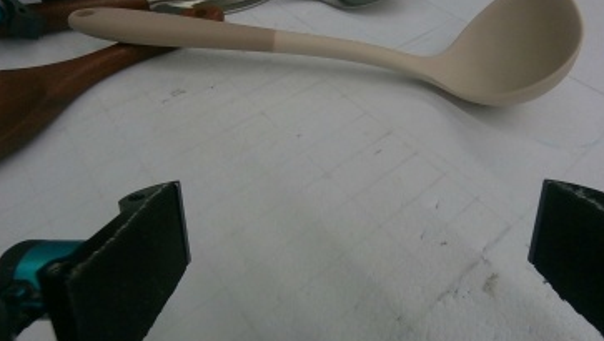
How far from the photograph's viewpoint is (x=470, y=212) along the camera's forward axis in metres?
0.168

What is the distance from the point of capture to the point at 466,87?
0.204m

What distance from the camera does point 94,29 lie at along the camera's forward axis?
0.226 meters

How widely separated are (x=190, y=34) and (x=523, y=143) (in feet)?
0.667

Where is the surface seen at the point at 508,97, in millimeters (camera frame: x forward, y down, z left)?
(187, -39, -110)

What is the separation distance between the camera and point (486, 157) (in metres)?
0.189

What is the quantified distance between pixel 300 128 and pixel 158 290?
0.139m

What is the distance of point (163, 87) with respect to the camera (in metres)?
0.230

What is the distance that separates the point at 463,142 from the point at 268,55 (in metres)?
0.138

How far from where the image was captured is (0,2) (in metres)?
0.236

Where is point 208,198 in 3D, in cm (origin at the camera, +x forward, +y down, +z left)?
(17.7, 1.4, 4.5)

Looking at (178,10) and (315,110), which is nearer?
(315,110)

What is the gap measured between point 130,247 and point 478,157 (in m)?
0.176

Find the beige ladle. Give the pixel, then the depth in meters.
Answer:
[500, 47], 0.206 meters

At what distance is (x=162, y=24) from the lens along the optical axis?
22.2 cm

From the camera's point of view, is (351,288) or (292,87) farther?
(292,87)

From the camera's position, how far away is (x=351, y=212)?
17.0 centimetres

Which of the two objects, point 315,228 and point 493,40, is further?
point 493,40
